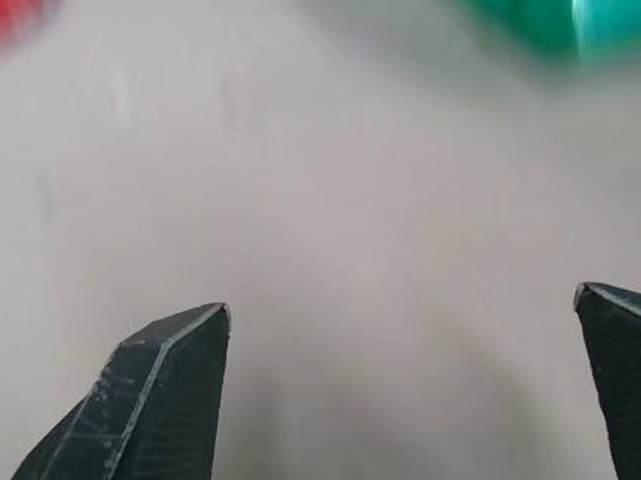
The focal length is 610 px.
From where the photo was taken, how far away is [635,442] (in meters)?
0.078

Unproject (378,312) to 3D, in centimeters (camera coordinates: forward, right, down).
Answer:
(15.1, 1.5, 1.8)

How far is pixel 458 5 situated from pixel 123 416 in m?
0.268

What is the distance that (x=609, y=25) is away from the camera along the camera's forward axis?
235 mm

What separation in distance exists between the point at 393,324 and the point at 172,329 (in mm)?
73

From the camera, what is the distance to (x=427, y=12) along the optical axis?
0.919 ft

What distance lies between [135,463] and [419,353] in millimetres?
87

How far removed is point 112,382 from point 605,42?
0.236m

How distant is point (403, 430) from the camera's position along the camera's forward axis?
12.1 cm

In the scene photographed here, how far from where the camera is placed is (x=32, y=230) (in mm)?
202

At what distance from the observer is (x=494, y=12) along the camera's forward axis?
27.2cm

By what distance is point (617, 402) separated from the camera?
83 millimetres

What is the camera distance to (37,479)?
0.059 metres

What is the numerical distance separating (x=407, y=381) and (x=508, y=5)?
0.194 meters

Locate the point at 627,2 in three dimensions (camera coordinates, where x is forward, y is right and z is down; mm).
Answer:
(234, 119, -92)

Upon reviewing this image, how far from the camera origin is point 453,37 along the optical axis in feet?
0.858

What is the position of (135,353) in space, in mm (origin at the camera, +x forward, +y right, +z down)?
(73, -22, 14)

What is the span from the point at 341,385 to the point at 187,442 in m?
0.062
